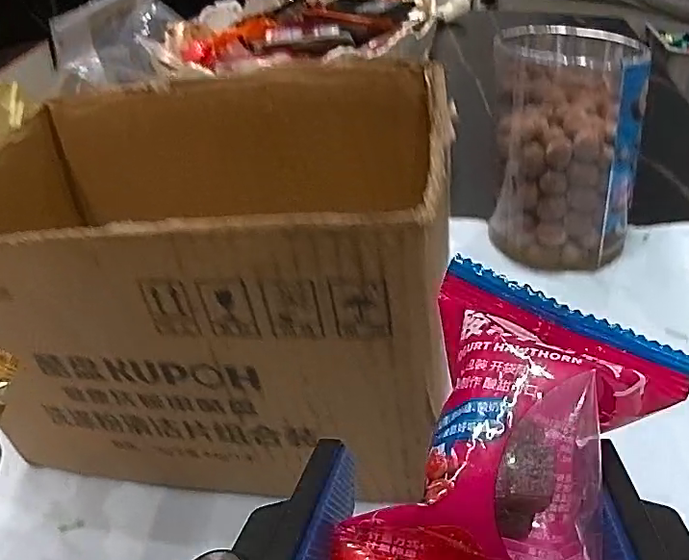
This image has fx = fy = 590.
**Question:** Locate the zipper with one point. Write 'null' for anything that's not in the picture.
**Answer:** null

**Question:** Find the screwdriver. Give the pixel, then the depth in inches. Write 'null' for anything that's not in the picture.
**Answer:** null

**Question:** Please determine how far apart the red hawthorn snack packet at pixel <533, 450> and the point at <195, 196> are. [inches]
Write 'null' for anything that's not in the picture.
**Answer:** ~11 inches

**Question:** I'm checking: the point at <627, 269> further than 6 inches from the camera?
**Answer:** yes

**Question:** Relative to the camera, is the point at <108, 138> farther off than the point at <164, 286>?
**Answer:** yes

